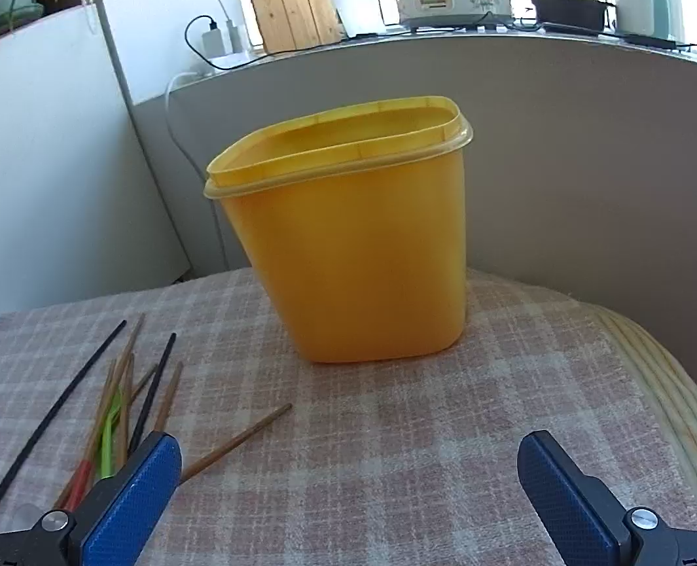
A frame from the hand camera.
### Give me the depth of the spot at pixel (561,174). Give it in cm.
28.5

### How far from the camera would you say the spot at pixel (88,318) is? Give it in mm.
382

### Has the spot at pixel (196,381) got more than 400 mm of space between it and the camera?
No

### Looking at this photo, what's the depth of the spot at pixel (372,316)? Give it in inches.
9.0

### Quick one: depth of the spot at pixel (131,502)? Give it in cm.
7.3

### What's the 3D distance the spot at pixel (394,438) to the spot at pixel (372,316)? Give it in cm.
7.0

